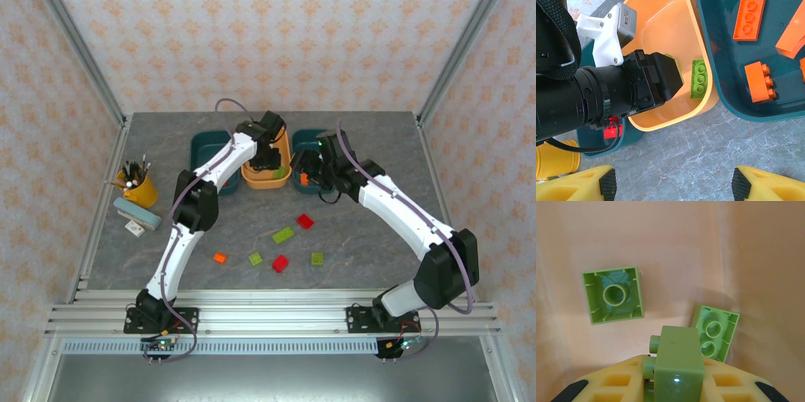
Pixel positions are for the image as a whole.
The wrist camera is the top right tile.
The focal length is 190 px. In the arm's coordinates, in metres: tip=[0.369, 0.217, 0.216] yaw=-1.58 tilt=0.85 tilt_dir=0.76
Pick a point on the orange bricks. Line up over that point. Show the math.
Orange bricks: pixel (757, 81)
Where the gripper would land: (766, 142)
Error right in the image ~ 0.001 m
Error up in the image ~ 0.076 m
Image right, in the arm's axes = (cos(yaw), sin(yaw)) = (cos(-1.58), sin(-1.58)) = (-0.009, -1.000)
Image up, in the arm's axes = (-sin(yaw), cos(yaw)) = (1.000, -0.009)
Move = error right * image right + error up * image up = 0.001 * (-0.009, -1.000) + 0.076 * (1.000, -0.009) = (0.076, -0.002) m
New position = tip + move = (0.369, 0.217) + (0.076, -0.002) = (0.445, 0.215) m
Distance to move = sqrt(0.076**2 + (-0.002)**2) = 0.076 m
Already lined up (within 0.02 m)? 0.076 >= 0.02, so no
